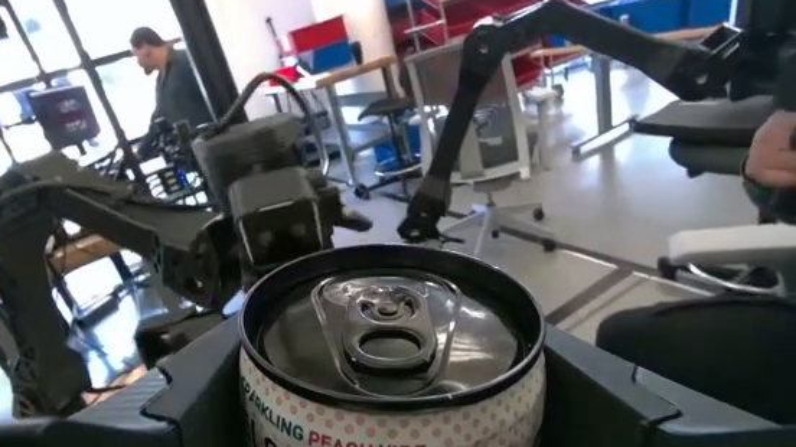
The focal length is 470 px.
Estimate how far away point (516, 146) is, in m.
2.17
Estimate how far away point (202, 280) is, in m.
0.42
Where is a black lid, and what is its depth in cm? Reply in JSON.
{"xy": [384, 330], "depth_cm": 8.4}
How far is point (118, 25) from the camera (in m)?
3.14
